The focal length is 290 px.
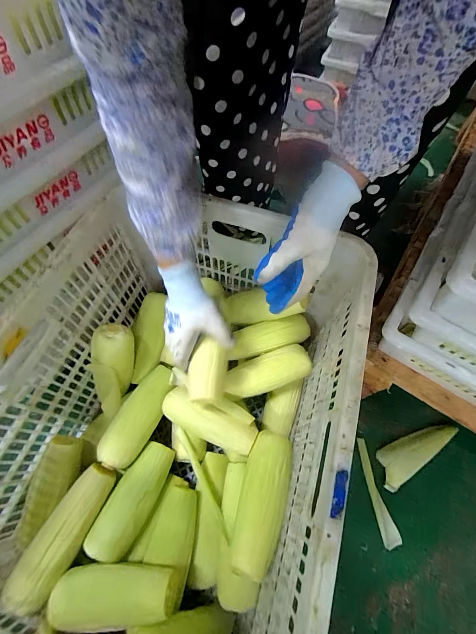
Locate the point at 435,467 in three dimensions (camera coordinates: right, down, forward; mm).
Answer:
(411, 313, 595)

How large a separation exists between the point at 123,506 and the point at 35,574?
122 millimetres

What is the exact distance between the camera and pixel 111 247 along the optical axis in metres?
0.483

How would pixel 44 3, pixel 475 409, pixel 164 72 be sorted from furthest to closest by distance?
pixel 475 409 > pixel 44 3 > pixel 164 72

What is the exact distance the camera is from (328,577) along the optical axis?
24.1 centimetres

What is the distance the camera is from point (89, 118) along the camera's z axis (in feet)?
1.339

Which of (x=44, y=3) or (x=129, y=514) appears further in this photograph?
(x=129, y=514)

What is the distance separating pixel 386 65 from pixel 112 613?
0.669m

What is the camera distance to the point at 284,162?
0.788 meters

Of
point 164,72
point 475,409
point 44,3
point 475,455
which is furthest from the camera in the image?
point 475,455

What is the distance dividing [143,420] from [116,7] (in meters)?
0.489

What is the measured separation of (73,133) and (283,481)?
0.579 metres

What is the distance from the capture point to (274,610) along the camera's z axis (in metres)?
0.320

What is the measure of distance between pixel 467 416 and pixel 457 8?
1.728 ft

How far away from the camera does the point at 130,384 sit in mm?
559

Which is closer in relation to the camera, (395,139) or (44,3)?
(395,139)

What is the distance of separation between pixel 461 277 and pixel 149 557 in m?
0.558

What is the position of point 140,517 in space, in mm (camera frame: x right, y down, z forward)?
(-149, 307, 436)

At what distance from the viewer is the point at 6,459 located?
0.410 metres

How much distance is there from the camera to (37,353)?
0.394 m

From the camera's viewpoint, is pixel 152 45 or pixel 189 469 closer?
pixel 152 45

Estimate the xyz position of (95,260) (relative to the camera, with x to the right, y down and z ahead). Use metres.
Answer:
(-0.227, -0.090, 0.456)

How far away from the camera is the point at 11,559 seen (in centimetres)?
44.4
